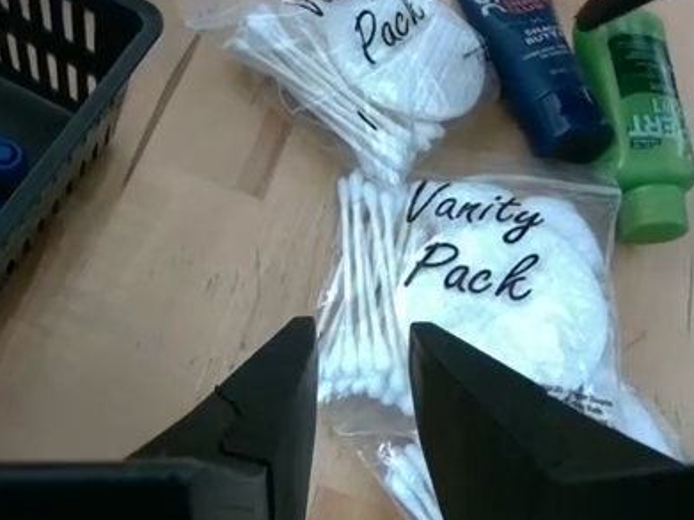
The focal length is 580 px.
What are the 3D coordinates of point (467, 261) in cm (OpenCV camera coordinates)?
(3.5, 0.0, 17.1)

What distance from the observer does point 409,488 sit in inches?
6.48

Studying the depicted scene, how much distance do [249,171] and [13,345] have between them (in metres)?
0.09

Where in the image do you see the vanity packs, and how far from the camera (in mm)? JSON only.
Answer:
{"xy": [504, 274], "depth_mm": 168}

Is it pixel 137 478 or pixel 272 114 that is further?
pixel 272 114

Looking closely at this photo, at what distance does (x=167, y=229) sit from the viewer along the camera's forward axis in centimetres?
18.1

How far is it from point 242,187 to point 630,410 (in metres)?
0.14

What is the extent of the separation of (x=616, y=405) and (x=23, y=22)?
19.7 centimetres

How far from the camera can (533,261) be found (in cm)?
17.1

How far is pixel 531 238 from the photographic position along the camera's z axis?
6.94 inches

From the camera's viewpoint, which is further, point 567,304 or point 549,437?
point 567,304

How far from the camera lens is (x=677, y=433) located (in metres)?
0.21

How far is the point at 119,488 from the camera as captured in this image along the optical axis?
0.114ft

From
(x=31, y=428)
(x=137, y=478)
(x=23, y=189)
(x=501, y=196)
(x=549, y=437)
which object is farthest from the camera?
(x=501, y=196)

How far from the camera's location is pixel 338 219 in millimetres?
197

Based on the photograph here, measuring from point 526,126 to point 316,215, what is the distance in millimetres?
90

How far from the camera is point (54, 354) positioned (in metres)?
0.16

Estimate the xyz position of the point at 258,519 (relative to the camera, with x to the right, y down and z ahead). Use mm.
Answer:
(-8, 24, 53)
